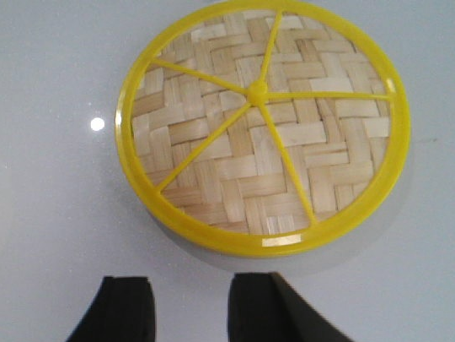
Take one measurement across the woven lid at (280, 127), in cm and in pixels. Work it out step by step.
True size ≈ 21.7 cm
Endpoints: (117, 127), (409, 127)
Apparent size = 409 - 117 = 292 px
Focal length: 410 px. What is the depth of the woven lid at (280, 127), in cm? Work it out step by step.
Distance = focal length × true size / apparent size = 410 × 21.7 / 292 = 30.5 cm
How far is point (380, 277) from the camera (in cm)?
29.4
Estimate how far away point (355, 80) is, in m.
0.312
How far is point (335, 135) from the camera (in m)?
0.294
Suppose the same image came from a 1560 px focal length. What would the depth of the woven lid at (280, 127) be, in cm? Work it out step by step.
Distance = focal length × true size / apparent size = 1560 × 21.7 / 292 = 115.9 cm
